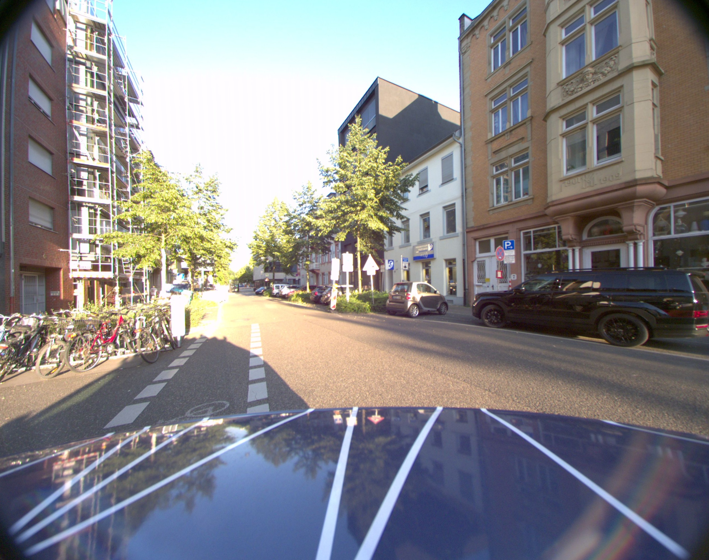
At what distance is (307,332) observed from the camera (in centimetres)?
816

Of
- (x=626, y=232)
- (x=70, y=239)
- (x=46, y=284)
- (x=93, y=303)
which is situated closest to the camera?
(x=626, y=232)

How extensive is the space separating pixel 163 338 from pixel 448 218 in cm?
1555

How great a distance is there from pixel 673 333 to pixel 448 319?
6428 millimetres

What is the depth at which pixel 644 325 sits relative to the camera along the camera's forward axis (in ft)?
16.8

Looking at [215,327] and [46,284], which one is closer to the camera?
[215,327]

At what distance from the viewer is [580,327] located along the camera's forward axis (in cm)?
598

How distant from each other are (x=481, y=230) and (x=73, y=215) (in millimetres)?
22476

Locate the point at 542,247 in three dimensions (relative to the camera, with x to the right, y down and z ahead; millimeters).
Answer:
(9837, -1850, 13124)

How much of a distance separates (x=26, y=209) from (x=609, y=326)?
21.1 metres

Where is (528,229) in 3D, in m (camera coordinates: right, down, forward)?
(8.04, -2.50, 11.62)

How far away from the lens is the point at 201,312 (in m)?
9.56

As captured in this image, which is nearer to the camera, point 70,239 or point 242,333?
point 242,333

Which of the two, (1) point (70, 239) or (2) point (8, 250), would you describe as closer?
(2) point (8, 250)

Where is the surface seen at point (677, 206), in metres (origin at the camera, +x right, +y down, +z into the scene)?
(10.16, -2.42, 7.88)

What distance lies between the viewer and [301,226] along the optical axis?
2204 centimetres

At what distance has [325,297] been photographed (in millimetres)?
17171

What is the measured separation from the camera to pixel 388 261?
65.3 ft

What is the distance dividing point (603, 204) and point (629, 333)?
211 inches

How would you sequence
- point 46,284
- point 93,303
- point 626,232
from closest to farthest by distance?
point 626,232 → point 46,284 → point 93,303

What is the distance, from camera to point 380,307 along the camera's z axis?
12735 millimetres

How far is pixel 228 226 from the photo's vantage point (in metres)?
19.4

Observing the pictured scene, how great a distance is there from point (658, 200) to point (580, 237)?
7.17ft
